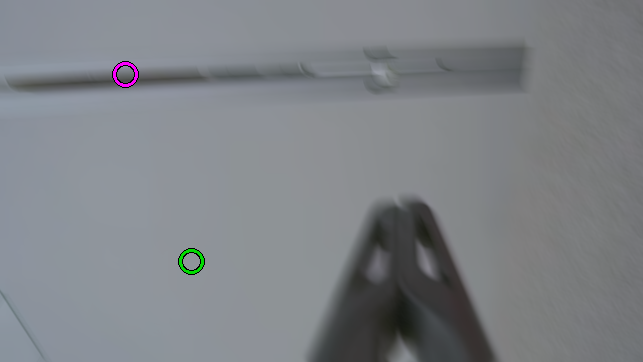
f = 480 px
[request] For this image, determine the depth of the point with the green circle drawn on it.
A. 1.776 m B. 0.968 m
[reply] B
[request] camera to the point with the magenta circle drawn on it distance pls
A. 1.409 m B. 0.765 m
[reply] B
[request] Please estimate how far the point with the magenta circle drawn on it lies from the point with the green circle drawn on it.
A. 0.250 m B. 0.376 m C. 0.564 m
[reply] B
